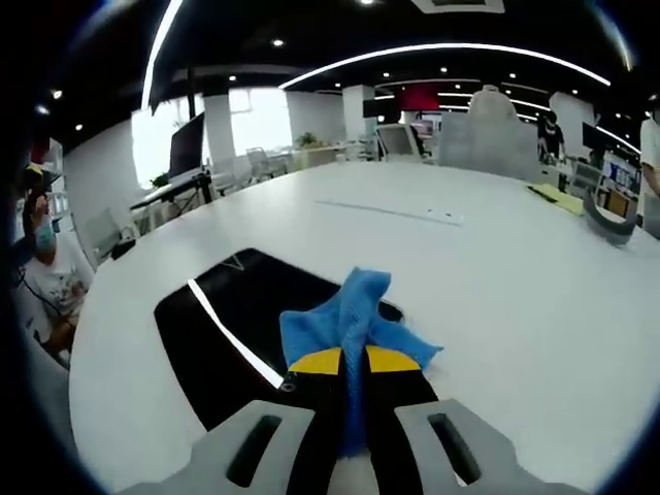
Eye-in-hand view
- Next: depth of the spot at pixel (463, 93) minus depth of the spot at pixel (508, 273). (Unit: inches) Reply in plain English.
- The gap is 163.6 inches.
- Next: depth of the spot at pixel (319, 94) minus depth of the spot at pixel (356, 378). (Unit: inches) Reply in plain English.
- The gap is 198.0 inches.
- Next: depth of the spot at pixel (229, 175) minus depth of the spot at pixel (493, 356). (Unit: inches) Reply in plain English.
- The gap is 145.2 inches.
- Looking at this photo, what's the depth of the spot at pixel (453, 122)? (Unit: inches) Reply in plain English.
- About 29.2 inches.
